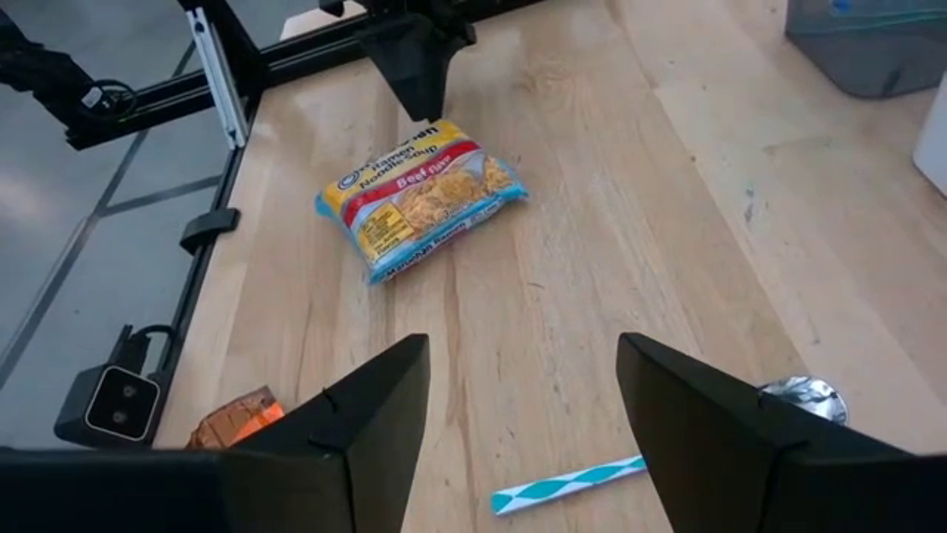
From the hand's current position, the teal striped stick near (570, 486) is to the right.
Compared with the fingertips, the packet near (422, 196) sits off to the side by 5.0 cm left.
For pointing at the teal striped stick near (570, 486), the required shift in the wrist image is down.
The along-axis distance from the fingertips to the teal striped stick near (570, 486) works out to 9.2 cm.
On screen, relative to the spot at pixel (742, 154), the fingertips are lower.
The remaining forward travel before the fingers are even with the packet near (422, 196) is 25.1 cm.
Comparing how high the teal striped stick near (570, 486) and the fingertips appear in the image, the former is lower.
